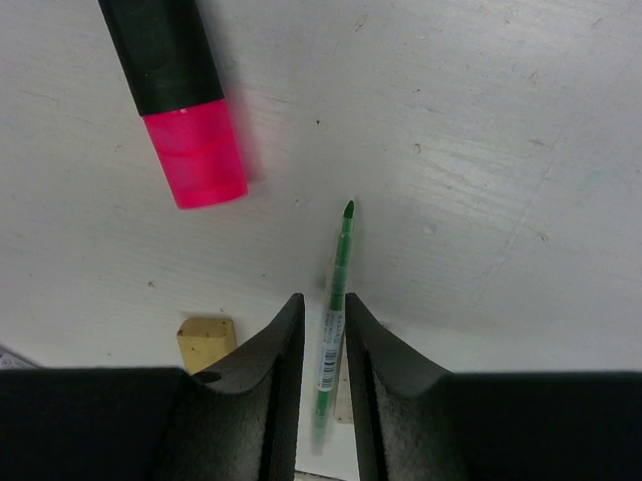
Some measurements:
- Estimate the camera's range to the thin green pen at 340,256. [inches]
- ~6.1in
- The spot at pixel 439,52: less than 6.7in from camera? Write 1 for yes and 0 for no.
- 1
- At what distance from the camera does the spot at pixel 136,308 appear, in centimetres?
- ~17.8cm
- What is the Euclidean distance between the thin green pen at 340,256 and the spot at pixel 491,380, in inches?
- ~4.8in
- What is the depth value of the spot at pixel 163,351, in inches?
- ~7.5in
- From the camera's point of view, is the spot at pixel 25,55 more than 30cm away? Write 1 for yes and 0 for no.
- 0
